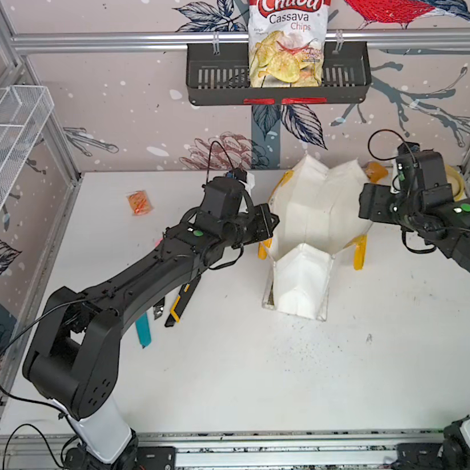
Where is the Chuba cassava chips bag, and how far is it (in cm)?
(287, 5), 86.6 cm
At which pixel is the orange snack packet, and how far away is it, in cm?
(140, 203), 113.4 cm
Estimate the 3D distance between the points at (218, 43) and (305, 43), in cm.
19.4
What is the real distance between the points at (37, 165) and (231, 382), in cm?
74.4
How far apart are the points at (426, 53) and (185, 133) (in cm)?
66.2
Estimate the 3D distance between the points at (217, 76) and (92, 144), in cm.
47.4
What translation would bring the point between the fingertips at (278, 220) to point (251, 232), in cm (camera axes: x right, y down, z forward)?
-5.8, 1.8, -10.6
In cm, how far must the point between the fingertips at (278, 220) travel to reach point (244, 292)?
21.9
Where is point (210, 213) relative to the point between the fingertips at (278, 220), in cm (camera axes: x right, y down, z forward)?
-12.5, -1.7, -18.7
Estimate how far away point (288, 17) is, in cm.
85.9
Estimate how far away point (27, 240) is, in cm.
113.1
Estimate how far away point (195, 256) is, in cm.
61.6
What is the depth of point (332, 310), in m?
0.948
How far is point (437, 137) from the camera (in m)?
1.222
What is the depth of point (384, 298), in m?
0.966
